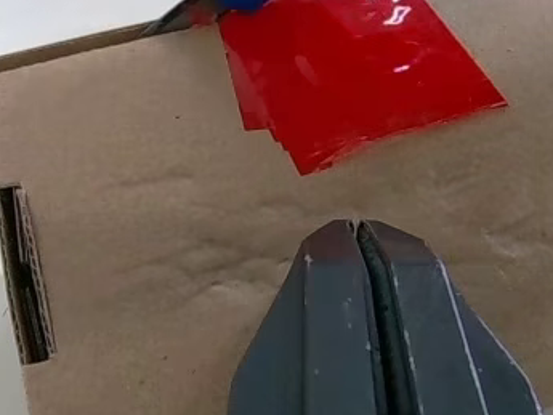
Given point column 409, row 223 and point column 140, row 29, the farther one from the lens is point column 140, row 29.
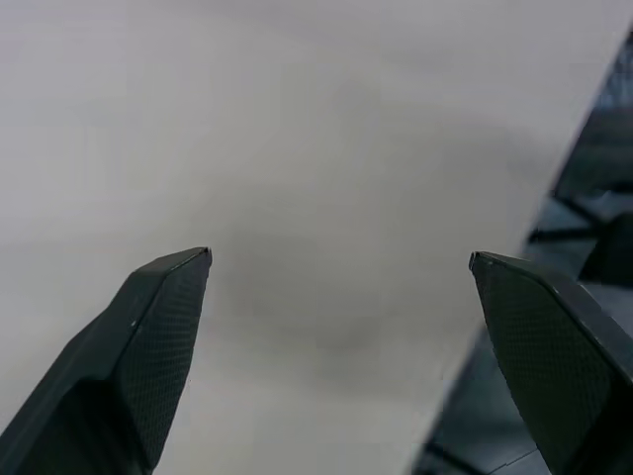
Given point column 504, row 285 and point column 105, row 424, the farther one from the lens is point column 504, row 285.
